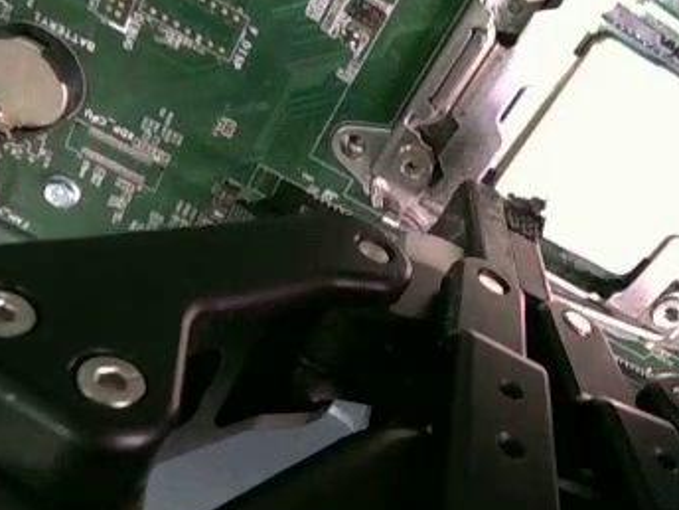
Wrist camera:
Behind point 316,374, at a greater camera distance, sits the cpu cover at pixel 462,82, by 4.4 centimetres.
Of the pair point 208,82 and point 624,437, the one farther out is point 208,82.
The 3D distance between the cpu cover at pixel 462,82 and point 64,267 comes to 9.3 centimetres.
